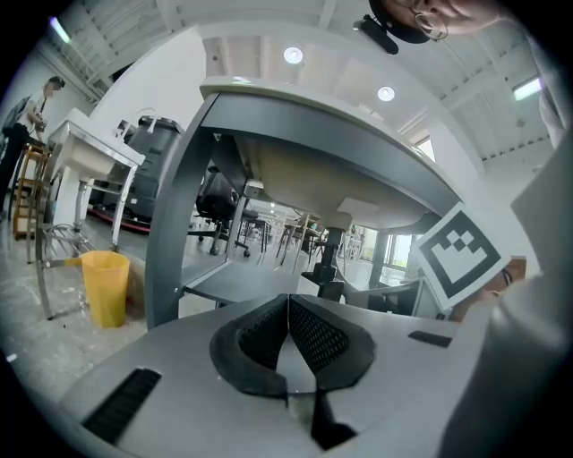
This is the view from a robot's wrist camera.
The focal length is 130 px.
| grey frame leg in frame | YES |
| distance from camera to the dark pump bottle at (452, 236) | No dark pump bottle visible |
